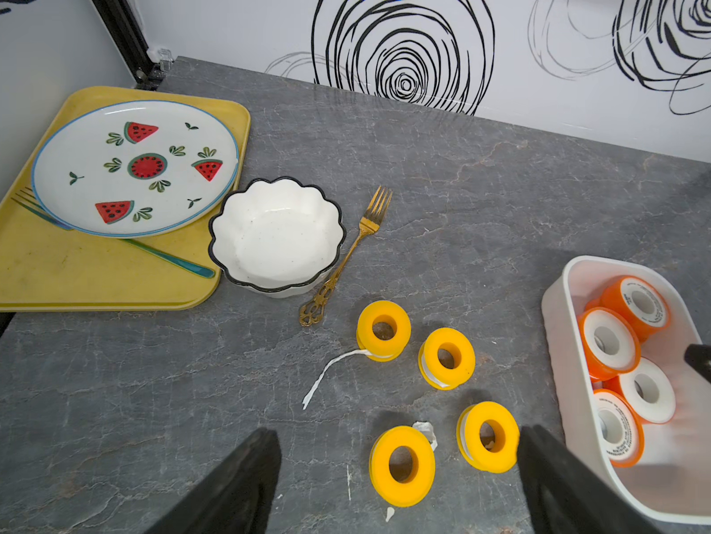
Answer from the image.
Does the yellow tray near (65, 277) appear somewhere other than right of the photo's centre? yes
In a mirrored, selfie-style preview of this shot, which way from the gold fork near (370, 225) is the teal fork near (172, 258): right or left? right
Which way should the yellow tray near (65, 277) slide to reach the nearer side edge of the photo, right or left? left
